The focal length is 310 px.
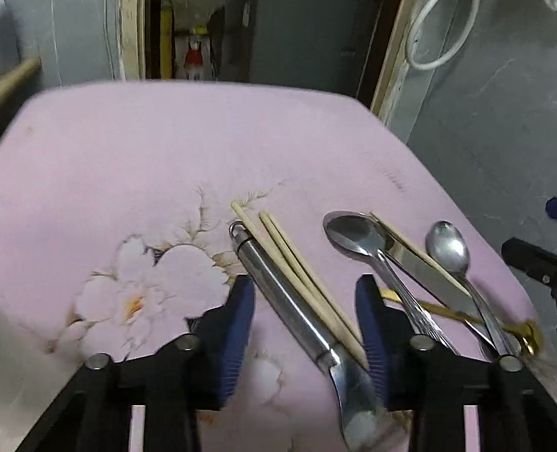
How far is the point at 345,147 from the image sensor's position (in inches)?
11.72

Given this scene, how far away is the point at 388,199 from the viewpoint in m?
0.25

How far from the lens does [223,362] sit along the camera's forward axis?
0.262 feet

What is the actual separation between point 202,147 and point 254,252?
0.402ft

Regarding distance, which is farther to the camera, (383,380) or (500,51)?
(500,51)

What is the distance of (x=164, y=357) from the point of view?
3.01 inches

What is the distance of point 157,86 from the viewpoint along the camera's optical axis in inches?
13.14

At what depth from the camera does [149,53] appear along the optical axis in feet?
2.20

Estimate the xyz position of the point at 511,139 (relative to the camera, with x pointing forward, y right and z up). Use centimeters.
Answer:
(55.3, 54.4, 19.7)

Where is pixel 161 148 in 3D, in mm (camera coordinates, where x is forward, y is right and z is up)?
(256, -106, 67)

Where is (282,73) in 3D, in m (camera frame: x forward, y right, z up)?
(1.051, 0.008, 0.564)

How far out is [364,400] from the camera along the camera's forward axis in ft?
0.47

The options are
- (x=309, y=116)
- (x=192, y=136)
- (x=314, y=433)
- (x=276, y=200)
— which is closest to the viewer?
(x=314, y=433)

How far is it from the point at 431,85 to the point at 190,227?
87.9 cm

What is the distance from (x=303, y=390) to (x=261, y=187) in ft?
0.51

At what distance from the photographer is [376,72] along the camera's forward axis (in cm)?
82.6

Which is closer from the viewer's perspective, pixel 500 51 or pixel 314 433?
pixel 314 433

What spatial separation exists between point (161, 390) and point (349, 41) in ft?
4.11

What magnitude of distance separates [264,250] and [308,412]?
0.340 feet

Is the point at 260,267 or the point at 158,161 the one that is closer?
the point at 260,267

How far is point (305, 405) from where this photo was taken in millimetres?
142

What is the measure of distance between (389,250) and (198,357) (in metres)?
0.17

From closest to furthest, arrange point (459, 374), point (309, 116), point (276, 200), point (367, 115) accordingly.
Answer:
point (459, 374), point (276, 200), point (309, 116), point (367, 115)
